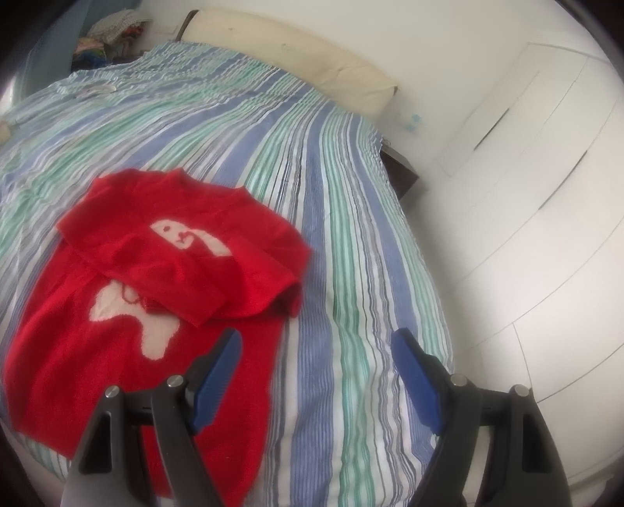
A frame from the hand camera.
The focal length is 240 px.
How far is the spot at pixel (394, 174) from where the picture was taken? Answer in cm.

The spot at pixel (394, 174) sits about 149.1 cm away.

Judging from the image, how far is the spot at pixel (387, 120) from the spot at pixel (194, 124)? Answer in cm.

approx 151.3 cm

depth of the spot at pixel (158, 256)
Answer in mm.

The depth is 262 mm.

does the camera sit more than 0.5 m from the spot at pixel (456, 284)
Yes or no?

Yes.

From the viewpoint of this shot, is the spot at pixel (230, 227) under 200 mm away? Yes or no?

No.

